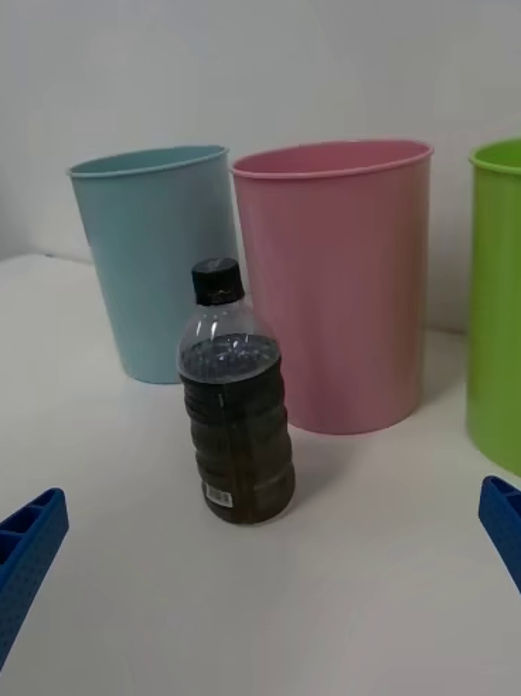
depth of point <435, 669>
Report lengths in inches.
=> about 11.3 in
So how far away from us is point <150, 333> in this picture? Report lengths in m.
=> about 0.568 m
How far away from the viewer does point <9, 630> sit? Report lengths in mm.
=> about 109 mm
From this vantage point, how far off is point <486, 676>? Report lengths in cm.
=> about 28.1 cm
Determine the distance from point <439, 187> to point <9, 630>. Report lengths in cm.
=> about 56.0 cm
